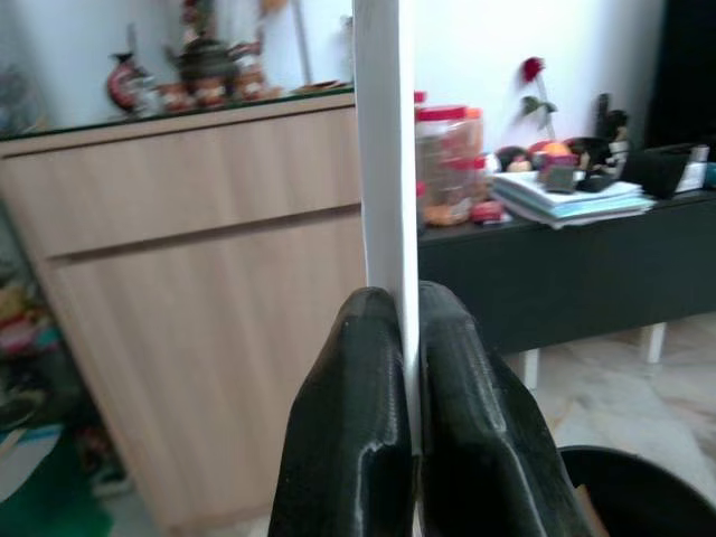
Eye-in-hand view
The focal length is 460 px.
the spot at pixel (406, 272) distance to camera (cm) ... 7.4
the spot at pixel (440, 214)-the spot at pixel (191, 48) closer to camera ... spot at pixel (191, 48)
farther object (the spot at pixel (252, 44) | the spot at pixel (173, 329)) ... spot at pixel (252, 44)
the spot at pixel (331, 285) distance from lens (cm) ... 79.3
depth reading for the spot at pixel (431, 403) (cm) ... 6.4
